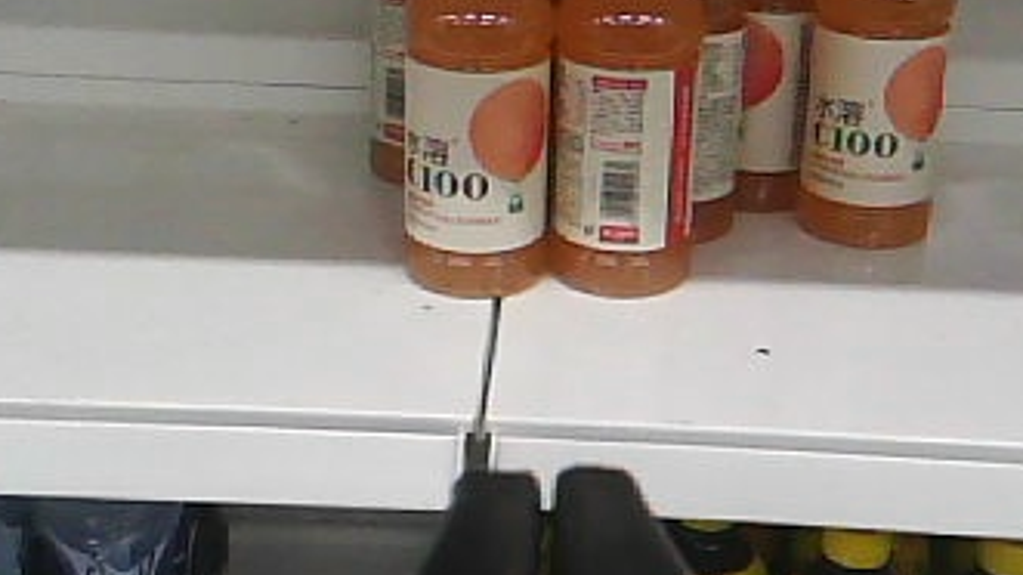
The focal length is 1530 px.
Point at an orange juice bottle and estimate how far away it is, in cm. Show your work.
Position in the image: (628, 17)
Edge pixels: (559, 61), (695, 65)
Size in the image = sqrt((695 - 559)**2 + (65 - 61)**2) = 136 px
Physical size ~ 5.6 cm
Depth = focal length * physical size / size in the image = 1530 * 5.6 / 136 = 63.0 cm
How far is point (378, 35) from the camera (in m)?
0.756
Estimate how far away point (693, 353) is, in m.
0.622
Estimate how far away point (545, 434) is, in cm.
56.6
